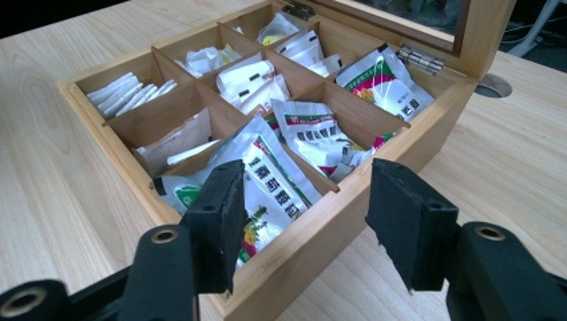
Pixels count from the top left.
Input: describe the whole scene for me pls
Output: An open wooden box divided into compartments sits on a light wood-grain surface, holding assorted packets and sachets. Two black gripper fingers come in from the bottom of the frame, one on each side. The raised lid has a clear window and metal hinges.
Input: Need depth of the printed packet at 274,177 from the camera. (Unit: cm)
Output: The printed packet at 274,177 lies at roughly 16.5 centimeters from the camera.
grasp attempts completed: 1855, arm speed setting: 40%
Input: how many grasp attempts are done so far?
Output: 1855 grasp attempts have been completed.
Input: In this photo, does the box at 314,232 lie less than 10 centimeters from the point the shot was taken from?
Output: No.
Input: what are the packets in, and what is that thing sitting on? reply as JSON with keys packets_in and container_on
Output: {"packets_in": "wooden box", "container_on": "table"}
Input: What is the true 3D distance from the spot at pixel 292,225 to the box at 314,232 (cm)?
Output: As the crow flies, the spot at pixel 292,225 to the box at 314,232 is 1.1 centimeters.
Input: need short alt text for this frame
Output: Black gripper fingers in front of an open, compartmented wooden box filled with assorted sachets.
